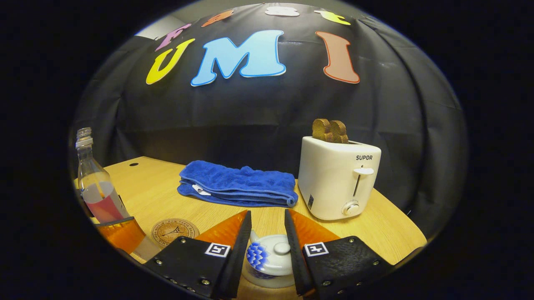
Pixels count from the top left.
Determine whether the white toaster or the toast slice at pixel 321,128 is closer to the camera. The white toaster is closer.
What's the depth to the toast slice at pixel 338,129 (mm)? It's 260 millimeters away.
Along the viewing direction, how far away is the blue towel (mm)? The camera is 300 millimeters from the blue towel.
